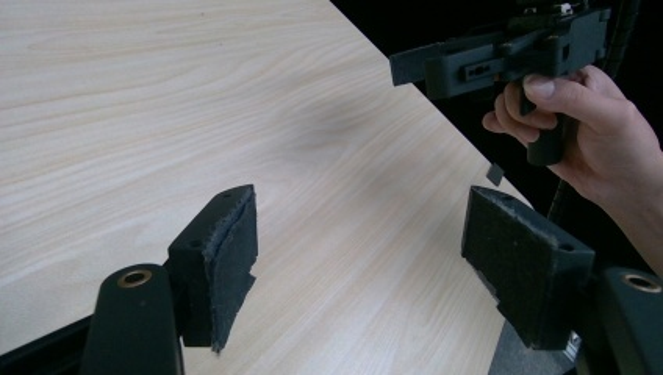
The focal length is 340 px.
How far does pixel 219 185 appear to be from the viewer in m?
0.258

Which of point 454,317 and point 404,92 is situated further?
point 404,92

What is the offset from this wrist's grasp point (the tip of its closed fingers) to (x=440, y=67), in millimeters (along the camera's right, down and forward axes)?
(53, -77, 82)

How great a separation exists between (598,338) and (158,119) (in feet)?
0.932

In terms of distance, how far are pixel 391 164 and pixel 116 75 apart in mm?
267

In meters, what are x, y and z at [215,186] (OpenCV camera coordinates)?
(-0.088, -0.001, 0.255)

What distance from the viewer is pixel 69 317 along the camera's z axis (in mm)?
174

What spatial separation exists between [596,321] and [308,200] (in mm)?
238

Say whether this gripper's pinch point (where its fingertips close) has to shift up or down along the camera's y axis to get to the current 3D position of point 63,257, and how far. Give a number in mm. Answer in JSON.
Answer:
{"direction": "down", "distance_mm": 31}

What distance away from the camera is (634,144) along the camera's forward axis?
0.228m

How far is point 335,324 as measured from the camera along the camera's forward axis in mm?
241

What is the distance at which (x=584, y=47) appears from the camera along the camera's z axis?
0.200 metres

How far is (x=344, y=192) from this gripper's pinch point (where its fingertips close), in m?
0.202

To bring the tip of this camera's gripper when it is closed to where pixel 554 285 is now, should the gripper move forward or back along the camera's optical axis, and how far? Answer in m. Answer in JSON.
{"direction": "back", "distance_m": 0.044}

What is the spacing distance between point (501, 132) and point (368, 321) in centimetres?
18.7

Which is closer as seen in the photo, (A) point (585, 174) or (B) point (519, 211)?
(B) point (519, 211)

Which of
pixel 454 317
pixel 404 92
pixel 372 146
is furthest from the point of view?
pixel 404 92

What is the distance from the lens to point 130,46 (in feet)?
0.951

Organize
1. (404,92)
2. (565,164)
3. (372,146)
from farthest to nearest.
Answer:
1. (404,92)
2. (372,146)
3. (565,164)

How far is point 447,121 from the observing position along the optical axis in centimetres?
49.4

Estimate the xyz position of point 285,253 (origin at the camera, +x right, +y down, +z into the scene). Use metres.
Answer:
(-0.035, 0.049, 0.253)

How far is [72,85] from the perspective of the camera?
0.803 ft

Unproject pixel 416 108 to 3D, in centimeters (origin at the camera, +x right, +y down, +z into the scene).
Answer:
(11.7, -11.0, 47.0)

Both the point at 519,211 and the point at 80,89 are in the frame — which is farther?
the point at 80,89

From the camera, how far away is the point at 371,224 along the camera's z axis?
31.1cm

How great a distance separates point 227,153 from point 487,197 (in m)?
0.228

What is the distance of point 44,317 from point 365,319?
19.2 centimetres
